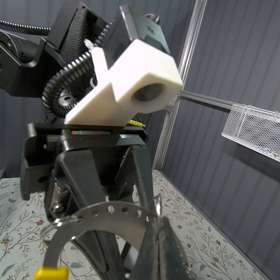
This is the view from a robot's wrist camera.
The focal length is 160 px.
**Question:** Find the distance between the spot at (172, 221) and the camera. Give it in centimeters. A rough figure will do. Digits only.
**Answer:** 60

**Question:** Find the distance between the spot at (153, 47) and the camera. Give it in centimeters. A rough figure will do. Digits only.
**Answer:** 8

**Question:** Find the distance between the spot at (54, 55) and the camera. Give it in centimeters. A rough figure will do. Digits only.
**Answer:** 17

